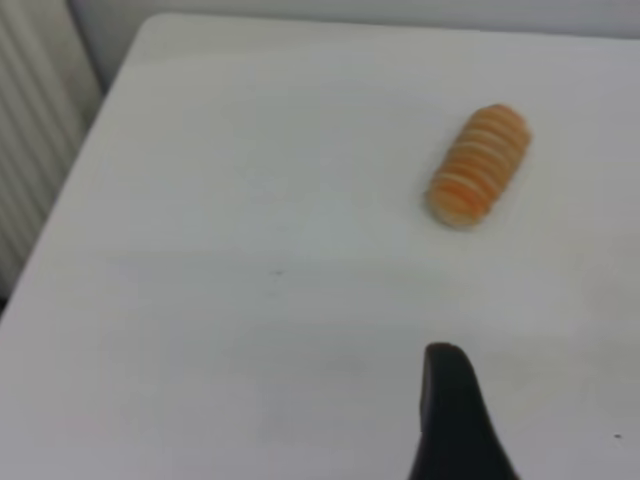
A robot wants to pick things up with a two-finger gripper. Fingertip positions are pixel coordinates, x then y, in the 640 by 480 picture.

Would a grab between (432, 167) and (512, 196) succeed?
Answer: Yes

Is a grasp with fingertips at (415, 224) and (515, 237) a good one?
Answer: No

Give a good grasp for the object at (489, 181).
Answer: [[436, 154], [520, 188]]

